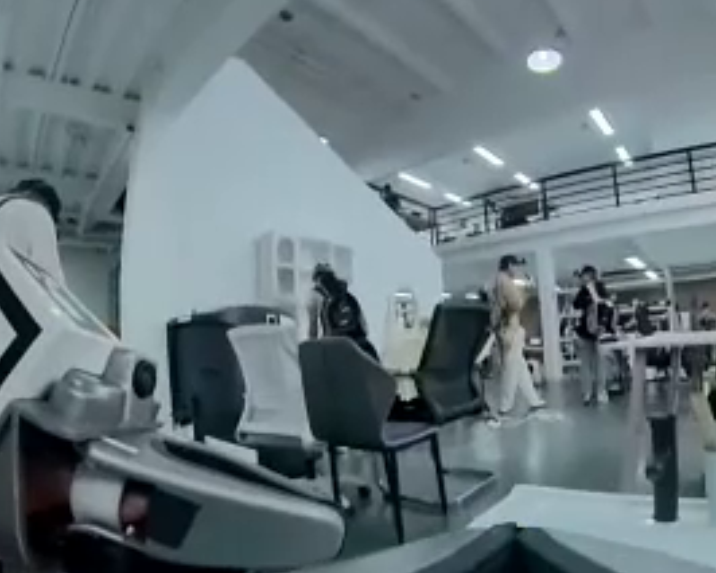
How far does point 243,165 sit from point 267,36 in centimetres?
364.6

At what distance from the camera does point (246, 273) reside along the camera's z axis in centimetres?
365.9

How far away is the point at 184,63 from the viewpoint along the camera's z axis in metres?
2.195

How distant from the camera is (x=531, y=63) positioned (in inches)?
203.57

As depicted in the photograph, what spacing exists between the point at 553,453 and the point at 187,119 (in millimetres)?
3638

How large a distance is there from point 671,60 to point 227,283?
21.742ft

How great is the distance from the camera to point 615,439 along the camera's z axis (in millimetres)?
2224

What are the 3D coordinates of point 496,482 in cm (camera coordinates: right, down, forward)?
(67.0, 103.8, 189.9)

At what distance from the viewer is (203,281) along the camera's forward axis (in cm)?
325.6

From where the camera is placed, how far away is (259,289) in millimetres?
3811

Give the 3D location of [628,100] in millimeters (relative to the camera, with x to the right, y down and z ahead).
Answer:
(3905, -3073, 5120)

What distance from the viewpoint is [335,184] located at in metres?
4.679

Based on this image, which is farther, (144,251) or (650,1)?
(650,1)

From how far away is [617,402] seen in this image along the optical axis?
132.24 inches

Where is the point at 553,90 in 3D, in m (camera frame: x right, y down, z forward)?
(2.942, -3.350, 5.887)

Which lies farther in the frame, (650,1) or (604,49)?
(604,49)

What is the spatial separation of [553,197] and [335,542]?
7.037 metres

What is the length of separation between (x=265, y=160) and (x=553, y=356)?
15.440 ft

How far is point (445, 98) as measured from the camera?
7.228m

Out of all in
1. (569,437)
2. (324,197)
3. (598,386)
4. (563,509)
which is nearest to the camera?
(563,509)

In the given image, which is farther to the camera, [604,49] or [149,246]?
[604,49]

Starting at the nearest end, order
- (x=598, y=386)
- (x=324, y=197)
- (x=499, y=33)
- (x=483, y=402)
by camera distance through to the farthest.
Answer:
(x=483, y=402), (x=598, y=386), (x=324, y=197), (x=499, y=33)

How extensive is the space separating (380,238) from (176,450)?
4.916m
